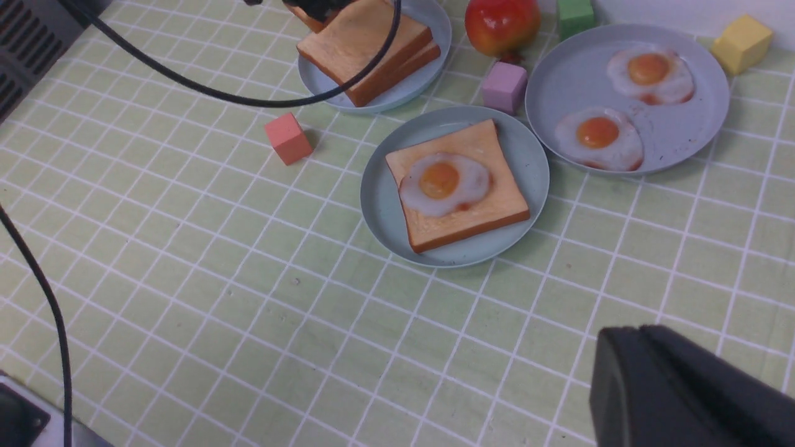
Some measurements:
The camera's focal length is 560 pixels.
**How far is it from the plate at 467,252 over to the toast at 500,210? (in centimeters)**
Roughly 5.0 cm.

